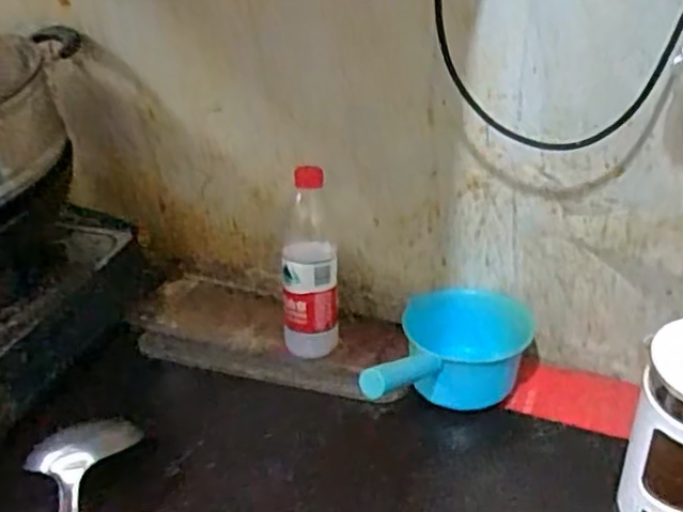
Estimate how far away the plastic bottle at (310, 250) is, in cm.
84.7
